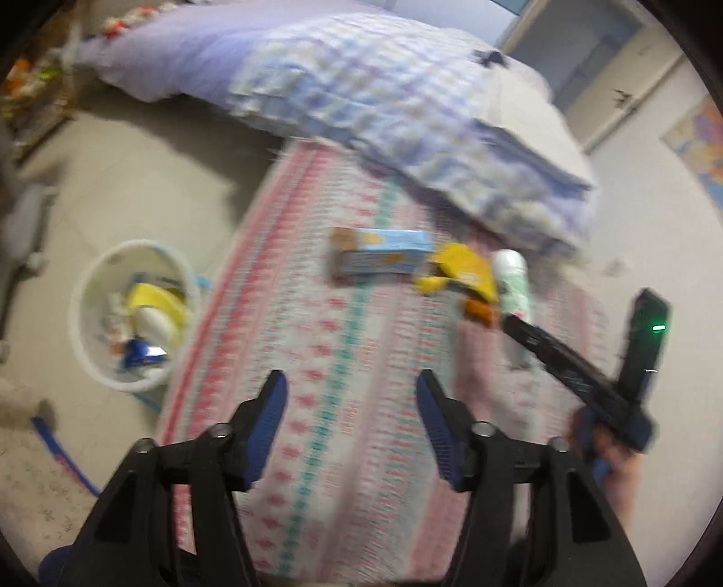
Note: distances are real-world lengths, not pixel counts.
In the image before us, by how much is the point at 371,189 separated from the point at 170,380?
36.5 cm

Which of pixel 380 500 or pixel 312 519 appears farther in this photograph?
pixel 380 500

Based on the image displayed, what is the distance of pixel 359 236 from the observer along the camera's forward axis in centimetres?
29.2

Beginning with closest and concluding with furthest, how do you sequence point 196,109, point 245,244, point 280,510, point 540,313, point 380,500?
point 280,510 < point 380,500 < point 245,244 < point 540,313 < point 196,109

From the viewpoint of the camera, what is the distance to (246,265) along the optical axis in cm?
29.9

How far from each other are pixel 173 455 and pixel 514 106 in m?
0.53

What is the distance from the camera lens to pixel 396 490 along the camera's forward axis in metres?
0.26

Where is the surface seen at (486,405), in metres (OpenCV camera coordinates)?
(0.184, 0.140, 0.332)

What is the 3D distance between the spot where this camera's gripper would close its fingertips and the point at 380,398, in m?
0.18

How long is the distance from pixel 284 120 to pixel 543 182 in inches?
17.33

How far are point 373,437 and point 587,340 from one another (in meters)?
0.54

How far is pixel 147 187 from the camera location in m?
0.60

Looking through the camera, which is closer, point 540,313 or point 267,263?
point 267,263

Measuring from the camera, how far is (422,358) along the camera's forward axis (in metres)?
0.33

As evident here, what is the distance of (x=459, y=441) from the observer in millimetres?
71

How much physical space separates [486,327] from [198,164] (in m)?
0.87

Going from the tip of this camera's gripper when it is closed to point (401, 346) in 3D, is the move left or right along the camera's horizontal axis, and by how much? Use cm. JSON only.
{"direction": "right", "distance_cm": 5.7}

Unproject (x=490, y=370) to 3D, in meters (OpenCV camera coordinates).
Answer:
(0.194, 0.093, 0.352)

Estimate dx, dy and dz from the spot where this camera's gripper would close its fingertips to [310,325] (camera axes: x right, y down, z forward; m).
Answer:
(-0.047, -0.012, 0.169)

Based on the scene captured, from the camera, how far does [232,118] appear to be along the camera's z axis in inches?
29.09

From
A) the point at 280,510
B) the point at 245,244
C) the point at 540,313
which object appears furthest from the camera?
the point at 540,313

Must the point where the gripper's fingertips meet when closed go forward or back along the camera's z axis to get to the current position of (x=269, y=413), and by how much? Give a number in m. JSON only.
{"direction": "back", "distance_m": 0.039}

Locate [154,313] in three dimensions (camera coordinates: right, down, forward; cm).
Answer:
(-25.2, 1.1, 28.5)

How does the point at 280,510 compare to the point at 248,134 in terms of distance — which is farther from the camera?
the point at 248,134

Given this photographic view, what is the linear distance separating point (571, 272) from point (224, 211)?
2.954 feet

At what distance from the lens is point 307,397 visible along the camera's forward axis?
0.893 ft

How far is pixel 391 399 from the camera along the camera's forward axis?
29.8 centimetres
